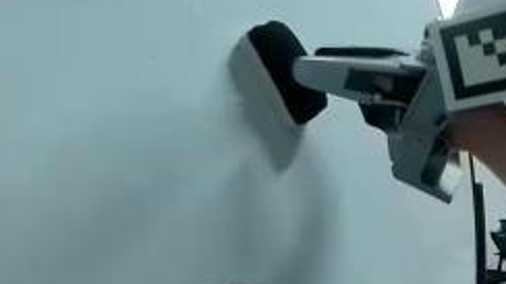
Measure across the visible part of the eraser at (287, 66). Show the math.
Actual span: about 11.0 cm
Edges: (263, 23), (314, 116)
Apparent span = sqrt((314 - 263)^2 + (116 - 23)^2) = 106 px
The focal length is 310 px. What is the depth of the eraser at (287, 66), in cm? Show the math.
Distance = focal length * actual span / apparent span = 310 * 11.0 / 106 = 32.2 cm
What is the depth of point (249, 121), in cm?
31.5
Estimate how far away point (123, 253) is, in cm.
23.0
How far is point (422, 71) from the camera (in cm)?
21.8
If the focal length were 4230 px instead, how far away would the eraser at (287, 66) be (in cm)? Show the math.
Distance = focal length * actual span / apparent span = 4230 * 11.0 / 106 = 439.0 cm
